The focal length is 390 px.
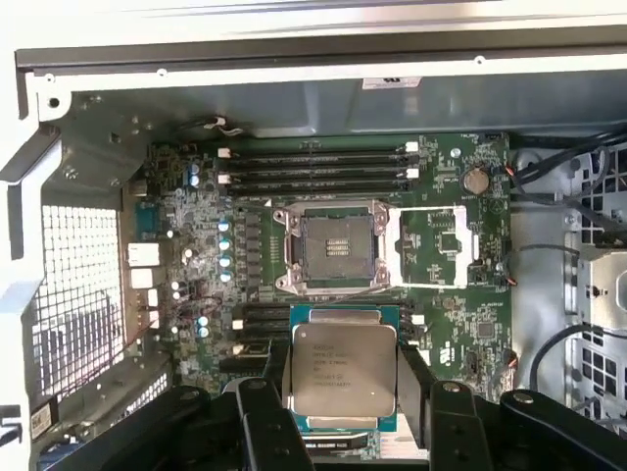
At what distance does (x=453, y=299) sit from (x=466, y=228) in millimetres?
68

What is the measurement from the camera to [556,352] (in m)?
0.337

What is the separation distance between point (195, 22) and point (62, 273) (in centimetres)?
15.9

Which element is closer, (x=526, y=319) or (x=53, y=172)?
(x=53, y=172)

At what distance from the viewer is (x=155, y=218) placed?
318 millimetres

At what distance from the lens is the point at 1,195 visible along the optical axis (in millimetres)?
186

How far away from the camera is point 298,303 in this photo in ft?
1.053

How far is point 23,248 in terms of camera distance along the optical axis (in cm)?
18.8

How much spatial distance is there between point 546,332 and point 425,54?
28.1cm

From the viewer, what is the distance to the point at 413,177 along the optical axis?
0.300m

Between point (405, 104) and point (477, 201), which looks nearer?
point (405, 104)

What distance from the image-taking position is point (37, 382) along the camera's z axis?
0.616 ft

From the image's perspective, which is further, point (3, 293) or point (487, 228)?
point (487, 228)

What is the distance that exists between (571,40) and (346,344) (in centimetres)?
16.1

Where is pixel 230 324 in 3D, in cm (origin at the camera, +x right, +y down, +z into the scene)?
(-6.9, 7.0, 32.2)

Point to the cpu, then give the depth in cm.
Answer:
(343, 369), 15.9 cm

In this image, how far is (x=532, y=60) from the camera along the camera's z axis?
16.5cm

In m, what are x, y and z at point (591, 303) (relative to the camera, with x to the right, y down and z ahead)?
(0.172, 0.039, 0.238)
